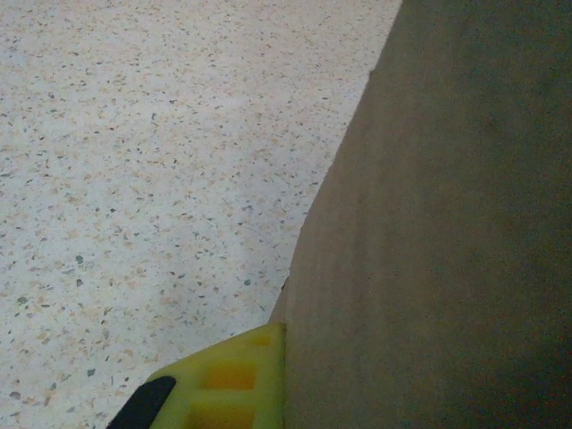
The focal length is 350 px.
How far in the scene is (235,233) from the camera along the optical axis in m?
0.18

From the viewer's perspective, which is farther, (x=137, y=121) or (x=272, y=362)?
(x=137, y=121)

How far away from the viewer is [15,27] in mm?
245

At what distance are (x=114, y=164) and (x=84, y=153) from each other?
0.063 ft

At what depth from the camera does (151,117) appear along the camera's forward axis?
8.67 inches

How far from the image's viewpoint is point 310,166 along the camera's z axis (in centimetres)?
22.1

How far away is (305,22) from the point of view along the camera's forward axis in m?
0.32

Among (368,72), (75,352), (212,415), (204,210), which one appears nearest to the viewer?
(212,415)

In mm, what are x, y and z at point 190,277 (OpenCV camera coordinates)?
(-46, 31, 168)

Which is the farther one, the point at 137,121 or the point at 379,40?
the point at 379,40

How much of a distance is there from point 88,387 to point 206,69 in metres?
0.21

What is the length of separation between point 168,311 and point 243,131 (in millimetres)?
123

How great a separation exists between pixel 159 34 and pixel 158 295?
0.21 meters

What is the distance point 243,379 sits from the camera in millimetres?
72

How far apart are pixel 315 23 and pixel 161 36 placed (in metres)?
0.14

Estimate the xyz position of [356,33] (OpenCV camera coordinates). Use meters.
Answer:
(0.066, -0.170, 0.326)

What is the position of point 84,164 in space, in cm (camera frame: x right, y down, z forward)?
(-11.2, -2.7, 19.2)

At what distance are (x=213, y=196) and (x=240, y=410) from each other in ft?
0.48

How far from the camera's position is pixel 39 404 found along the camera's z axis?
13.0 centimetres

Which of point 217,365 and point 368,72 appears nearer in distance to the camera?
point 217,365

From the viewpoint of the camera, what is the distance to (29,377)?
0.13 meters

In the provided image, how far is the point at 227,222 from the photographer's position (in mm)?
188

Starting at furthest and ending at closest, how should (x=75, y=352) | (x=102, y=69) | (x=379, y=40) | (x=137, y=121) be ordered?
(x=379, y=40)
(x=102, y=69)
(x=137, y=121)
(x=75, y=352)
